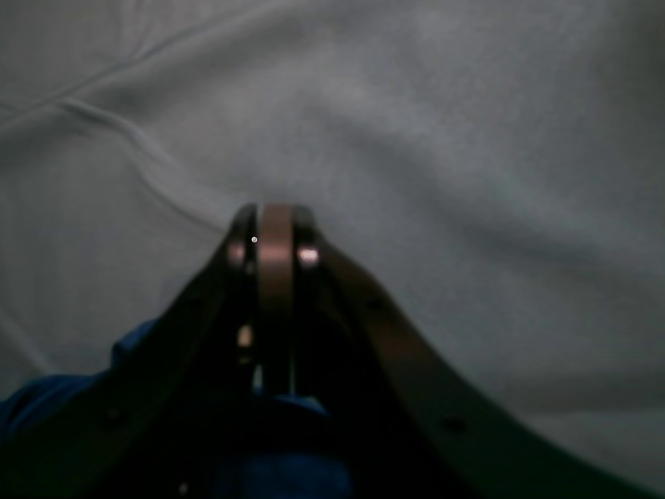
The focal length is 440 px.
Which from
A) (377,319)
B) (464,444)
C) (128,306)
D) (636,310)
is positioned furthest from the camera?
(128,306)

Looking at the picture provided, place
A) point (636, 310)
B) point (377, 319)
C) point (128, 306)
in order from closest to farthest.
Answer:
point (377, 319) < point (636, 310) < point (128, 306)

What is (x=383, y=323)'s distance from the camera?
78 mm

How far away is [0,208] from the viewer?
0.286m

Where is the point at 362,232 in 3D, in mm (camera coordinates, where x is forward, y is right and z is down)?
(203, 13, -8)

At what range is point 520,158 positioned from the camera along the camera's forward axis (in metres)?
0.191

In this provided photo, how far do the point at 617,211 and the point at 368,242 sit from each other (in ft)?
0.306

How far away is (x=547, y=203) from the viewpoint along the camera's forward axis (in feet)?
0.601

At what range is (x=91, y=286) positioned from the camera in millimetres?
243

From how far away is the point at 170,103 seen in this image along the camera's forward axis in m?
0.261

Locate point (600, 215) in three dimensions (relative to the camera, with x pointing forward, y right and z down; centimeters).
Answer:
(17.6, 9.9, -1.3)

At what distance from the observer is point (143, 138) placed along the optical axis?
0.261m

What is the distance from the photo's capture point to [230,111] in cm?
24.6

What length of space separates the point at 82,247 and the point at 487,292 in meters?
0.225

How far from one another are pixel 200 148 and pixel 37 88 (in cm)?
17.1

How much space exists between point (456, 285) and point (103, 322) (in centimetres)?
18.6

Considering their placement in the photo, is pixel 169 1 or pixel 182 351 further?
pixel 169 1

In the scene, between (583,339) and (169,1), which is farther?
(169,1)

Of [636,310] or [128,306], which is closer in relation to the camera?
[636,310]

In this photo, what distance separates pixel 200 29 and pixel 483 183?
7.78 inches

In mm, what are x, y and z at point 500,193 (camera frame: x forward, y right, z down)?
(189, 68, -23)

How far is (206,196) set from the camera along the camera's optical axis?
23.4cm

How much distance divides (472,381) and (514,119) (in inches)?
4.35
